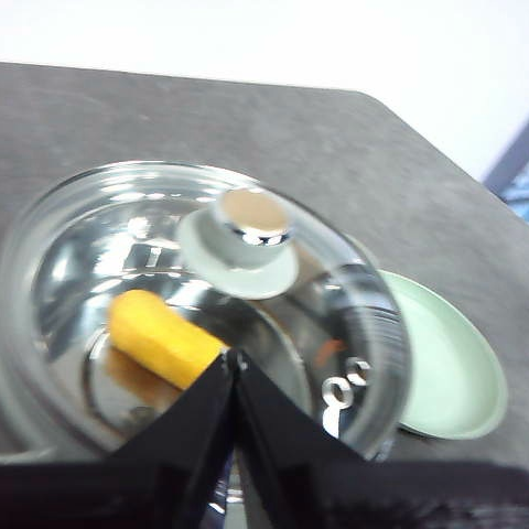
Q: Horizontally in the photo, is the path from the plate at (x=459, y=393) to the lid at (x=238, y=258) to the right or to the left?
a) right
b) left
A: b) left
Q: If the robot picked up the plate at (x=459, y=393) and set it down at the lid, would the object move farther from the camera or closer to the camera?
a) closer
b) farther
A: a) closer
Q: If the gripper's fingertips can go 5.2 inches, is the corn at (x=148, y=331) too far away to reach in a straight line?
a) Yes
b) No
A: a) Yes
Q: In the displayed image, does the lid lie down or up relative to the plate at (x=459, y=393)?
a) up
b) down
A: a) up
